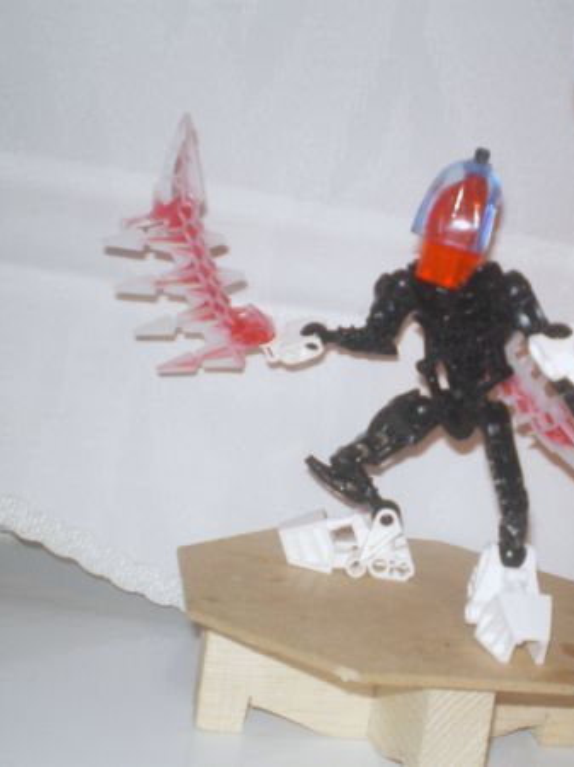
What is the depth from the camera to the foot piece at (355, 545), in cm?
38.8
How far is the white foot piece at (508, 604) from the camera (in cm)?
35.3
